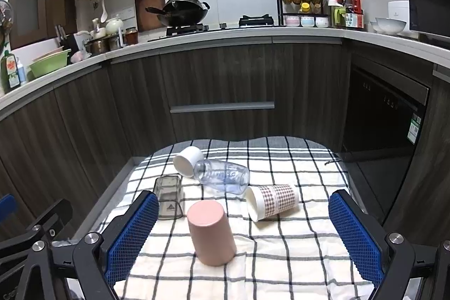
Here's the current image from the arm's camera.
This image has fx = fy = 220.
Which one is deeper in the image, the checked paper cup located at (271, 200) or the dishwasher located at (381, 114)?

the dishwasher

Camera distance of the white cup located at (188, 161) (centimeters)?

53.1 centimeters

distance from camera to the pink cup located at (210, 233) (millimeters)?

295 millimeters

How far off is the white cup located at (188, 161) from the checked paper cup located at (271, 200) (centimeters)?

24.2 centimeters

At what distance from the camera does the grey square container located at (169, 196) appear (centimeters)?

46.4 centimeters

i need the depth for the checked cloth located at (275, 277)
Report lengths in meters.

0.298 meters

